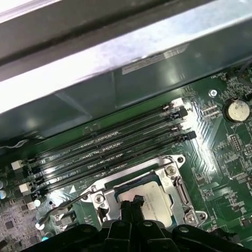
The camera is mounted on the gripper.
[request] Does pixel x=88, y=99 lie farther from the camera than the case wall near x=82, y=69?
[reply] yes
[request] what's the gap in depth from pixel x=159, y=227 to pixel x=138, y=183
(Unit: centimetres) A rough figure will do. Answer in a sentence.
[reply] Pixel x=138, y=183 is more remote from the camera than pixel x=159, y=227 by 8 cm.
[request] How long would a straight line from the case wall near x=82, y=69 to pixel x=172, y=179 be in centimetres? A rough figure will do. Answer in a sentence.
[reply] Measured point to point, the case wall near x=82, y=69 and pixel x=172, y=179 are 17 cm apart.
[request] Estimate the camera's range to the cpu near x=158, y=199. (Unit: centimetres) A rough figure will do. Answer in a sentence.
[reply] From the lens, the cpu near x=158, y=199 is about 19 cm away.
[request] Estimate how far from the lens pixel x=3, y=216 is. (Unit: centimetres) A rough figure will do. Answer in a sentence.
[reply] Pixel x=3, y=216 is at a depth of 19 cm.
[request] i need the depth for pixel x=172, y=179
(Unit: centimetres) A rough figure will do. Answer in a sentence.
[reply] Measured from the camera, pixel x=172, y=179 is 19 cm away.
[request] distance camera pixel x=106, y=162
(Unit: centimetres) A rough figure will do. Answer in a sentence.
[reply] From the viewpoint of this photo, pixel x=106, y=162 is 19 cm away.
[request] Report the point-to-point distance between the cpu near x=158, y=199 and pixel x=88, y=99. (Unit: centimetres) A rough figure will do. Tell me briefly.
[reply] Straight-line distance, the cpu near x=158, y=199 to pixel x=88, y=99: 12 cm.
